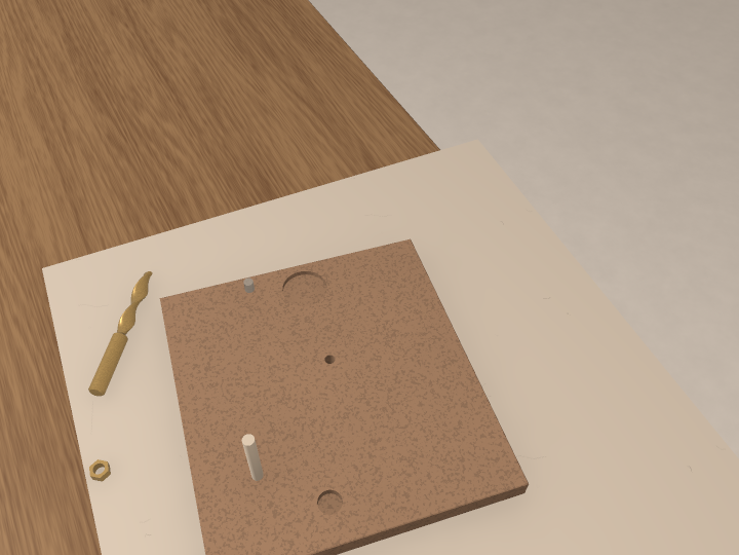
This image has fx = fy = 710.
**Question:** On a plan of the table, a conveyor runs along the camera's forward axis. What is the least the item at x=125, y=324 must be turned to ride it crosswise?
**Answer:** approx. 82°

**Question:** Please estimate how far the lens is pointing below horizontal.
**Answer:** approx. 51°

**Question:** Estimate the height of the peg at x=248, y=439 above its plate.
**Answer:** approx. 0.042 m

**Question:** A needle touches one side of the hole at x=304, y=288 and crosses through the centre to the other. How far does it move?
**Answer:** approx. 0.028 m

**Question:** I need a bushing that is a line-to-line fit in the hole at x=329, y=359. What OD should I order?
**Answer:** approx. 0.006 m

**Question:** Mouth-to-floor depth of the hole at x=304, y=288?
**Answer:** approx. 0.004 m

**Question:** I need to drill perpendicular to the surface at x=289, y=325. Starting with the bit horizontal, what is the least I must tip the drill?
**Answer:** approx. 90°

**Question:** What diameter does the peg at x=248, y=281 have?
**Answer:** approx. 0.006 m

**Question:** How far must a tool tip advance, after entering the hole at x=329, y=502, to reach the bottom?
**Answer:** approx. 0.005 m

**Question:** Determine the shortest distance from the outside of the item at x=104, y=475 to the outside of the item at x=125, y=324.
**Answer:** approx. 0.041 m

